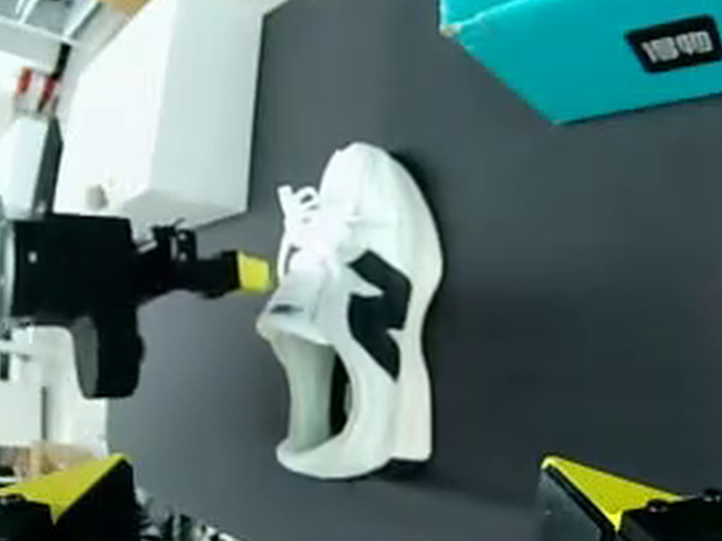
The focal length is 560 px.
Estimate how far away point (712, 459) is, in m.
0.292
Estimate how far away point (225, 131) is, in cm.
68.2
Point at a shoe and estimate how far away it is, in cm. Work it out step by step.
Pixel: (363, 251)
Opposite edges: (338, 479), (358, 144)
Apparent size = √((358 - 338)² + (479 - 144)²) = 336 px
Real size ≈ 28.6 cm
Distance from the camera = focal length · real size / apparent size = 560 · 28.6 / 336 = 47.7 cm
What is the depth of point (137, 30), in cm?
74.6
